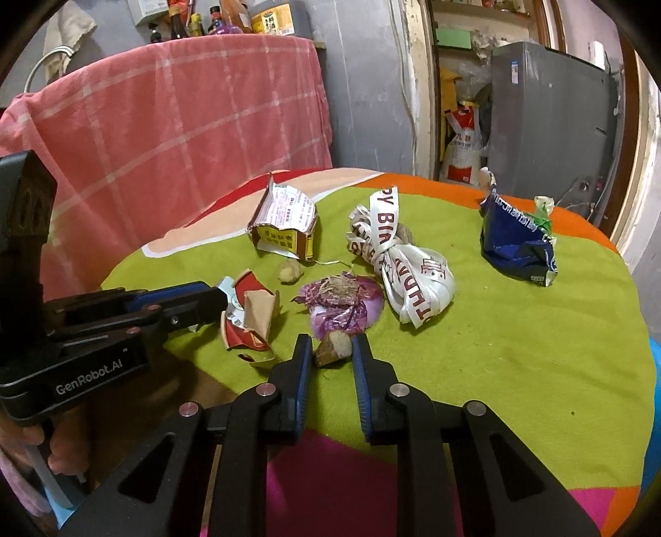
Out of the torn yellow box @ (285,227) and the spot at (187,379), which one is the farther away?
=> torn yellow box @ (285,227)
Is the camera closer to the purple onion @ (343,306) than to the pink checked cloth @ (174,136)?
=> yes
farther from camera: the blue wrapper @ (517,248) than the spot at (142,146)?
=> no
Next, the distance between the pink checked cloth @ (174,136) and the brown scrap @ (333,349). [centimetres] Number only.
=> 29.8
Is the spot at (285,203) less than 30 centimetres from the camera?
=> yes
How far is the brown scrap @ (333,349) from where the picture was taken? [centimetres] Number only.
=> 11.5
